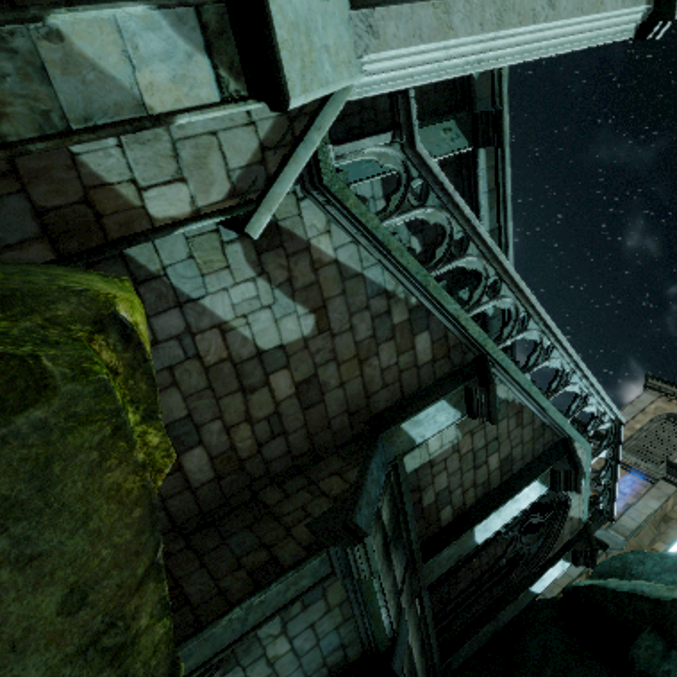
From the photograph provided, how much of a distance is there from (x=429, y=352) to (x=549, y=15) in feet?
15.0

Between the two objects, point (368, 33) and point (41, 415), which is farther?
point (368, 33)

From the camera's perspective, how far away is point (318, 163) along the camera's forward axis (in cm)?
670

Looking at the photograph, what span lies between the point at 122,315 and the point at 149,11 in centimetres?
207

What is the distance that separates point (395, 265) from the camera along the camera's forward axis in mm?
7785

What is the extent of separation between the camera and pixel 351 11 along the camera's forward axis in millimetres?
5543

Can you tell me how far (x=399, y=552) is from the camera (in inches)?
345

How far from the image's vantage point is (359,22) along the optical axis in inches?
221

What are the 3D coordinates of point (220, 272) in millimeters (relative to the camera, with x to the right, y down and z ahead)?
(-1235, -682, 6652)

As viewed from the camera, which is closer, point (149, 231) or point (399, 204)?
point (149, 231)

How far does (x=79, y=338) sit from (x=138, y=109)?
1881 millimetres

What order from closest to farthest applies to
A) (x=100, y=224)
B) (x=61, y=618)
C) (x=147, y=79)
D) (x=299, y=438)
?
(x=61, y=618), (x=147, y=79), (x=100, y=224), (x=299, y=438)

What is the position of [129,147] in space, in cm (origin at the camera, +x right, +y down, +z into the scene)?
(-165, -152, 520)

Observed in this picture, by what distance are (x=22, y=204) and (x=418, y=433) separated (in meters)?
5.66

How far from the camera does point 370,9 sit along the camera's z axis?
5635mm

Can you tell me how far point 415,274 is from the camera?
7904 millimetres

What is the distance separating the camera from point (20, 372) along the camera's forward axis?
250 cm

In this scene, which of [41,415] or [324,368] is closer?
[41,415]

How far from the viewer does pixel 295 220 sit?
6.97m

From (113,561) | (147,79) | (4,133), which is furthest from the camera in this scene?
(147,79)

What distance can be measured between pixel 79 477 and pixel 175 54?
9.76 feet

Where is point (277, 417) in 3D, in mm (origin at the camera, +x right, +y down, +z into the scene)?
(-748, 1056, 7582)

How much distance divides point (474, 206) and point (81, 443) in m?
10.3
